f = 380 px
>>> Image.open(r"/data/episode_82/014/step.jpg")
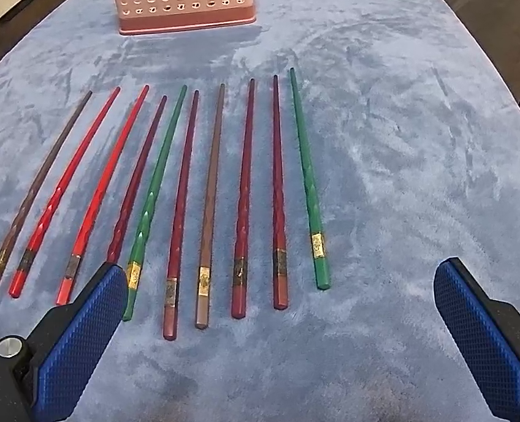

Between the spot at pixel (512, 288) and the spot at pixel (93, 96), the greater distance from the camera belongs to the spot at pixel (93, 96).
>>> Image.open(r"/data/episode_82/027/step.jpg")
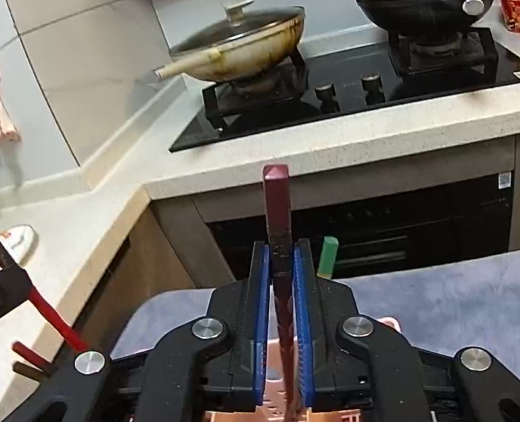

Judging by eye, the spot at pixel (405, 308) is 37.2cm from the camera.
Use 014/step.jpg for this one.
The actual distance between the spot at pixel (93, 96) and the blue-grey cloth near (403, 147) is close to 31.2cm.
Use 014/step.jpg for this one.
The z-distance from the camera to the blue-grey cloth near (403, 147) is 30.2cm.
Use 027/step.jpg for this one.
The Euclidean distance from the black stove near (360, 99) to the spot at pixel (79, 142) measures 57.6cm.
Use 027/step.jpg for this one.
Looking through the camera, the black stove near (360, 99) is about 67.2cm away.
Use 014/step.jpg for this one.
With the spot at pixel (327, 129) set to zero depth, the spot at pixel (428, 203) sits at -4.8cm.
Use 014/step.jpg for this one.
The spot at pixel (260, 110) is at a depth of 33.5cm.
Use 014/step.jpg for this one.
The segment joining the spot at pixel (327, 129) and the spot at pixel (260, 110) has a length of 6.5cm.
